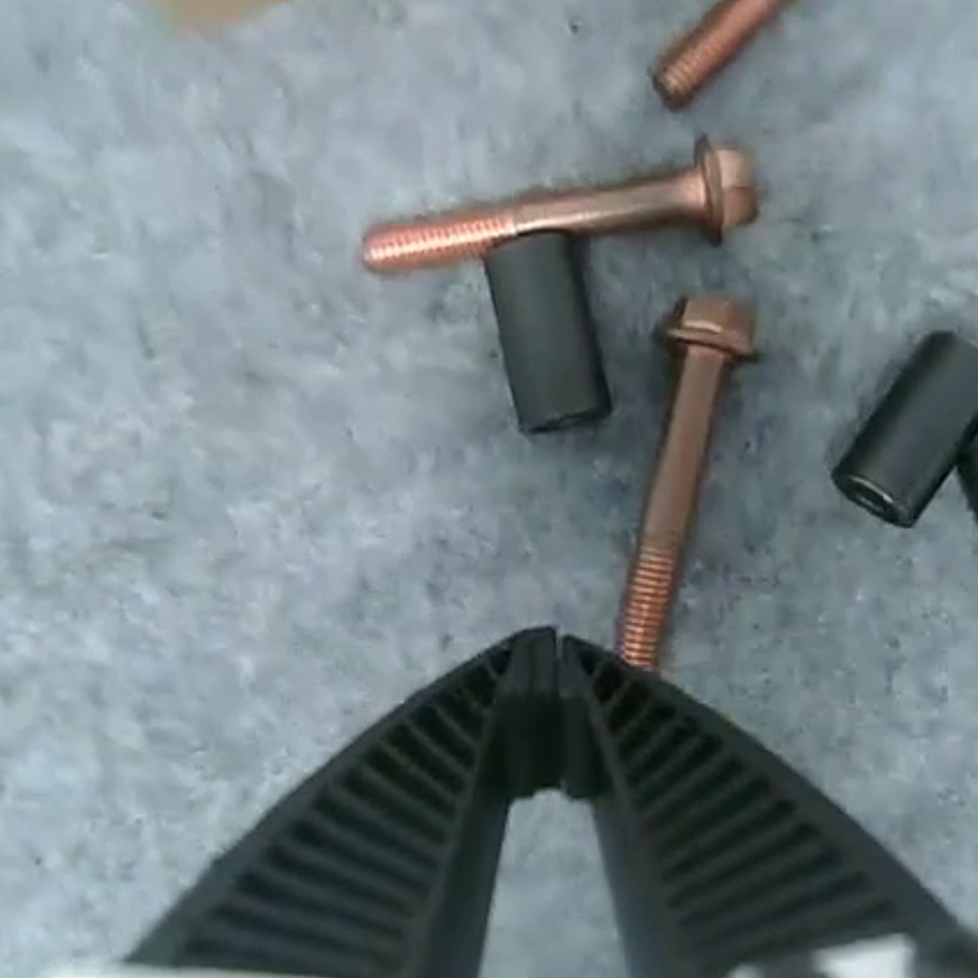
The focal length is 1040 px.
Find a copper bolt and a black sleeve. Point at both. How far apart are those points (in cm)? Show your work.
Copper bolt: pixel (676, 485), depth ≈ 17.4 cm
Black sleeve: pixel (545, 333), depth ≈ 16.8 cm
Offset in the image plane ≈ 3.3 cm
Depth offset = 17.4 - 16.8 = 0.6 cm
Total distance = √(offset in the image plane² + depth offset²) = √(3.3² + 0.6²) = 3.4 cm
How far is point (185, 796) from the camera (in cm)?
17.7
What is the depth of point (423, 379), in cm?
17.9
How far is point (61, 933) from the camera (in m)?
0.174
